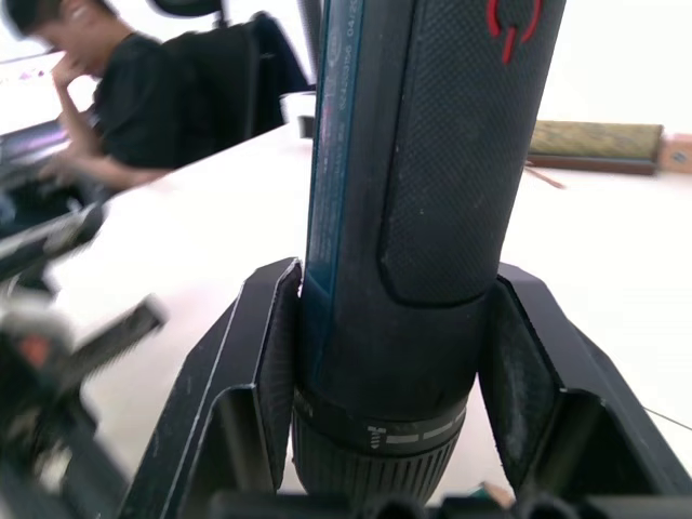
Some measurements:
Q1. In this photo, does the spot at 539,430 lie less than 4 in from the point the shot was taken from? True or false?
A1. true

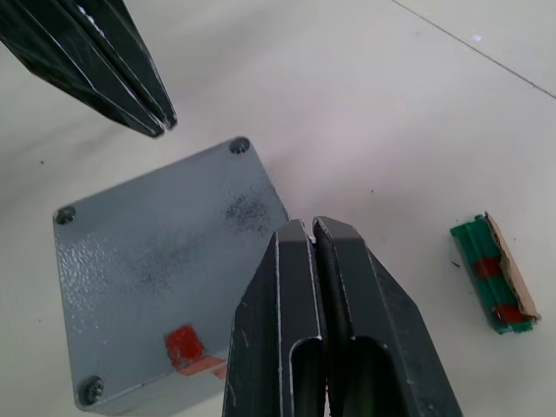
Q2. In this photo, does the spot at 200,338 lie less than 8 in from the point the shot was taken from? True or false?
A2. true

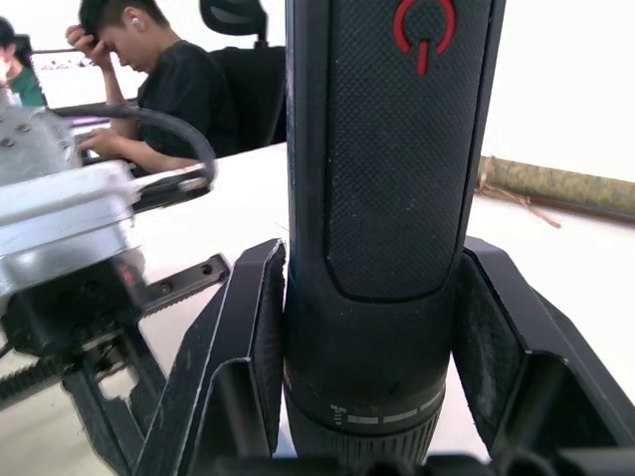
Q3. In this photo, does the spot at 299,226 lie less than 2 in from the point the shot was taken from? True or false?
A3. false

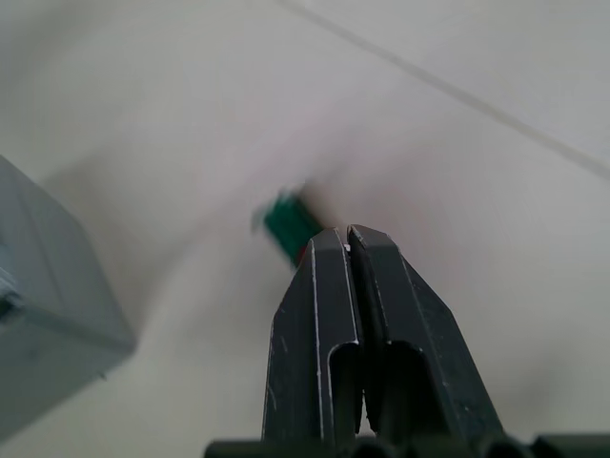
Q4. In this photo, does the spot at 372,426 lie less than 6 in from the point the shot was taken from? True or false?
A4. true

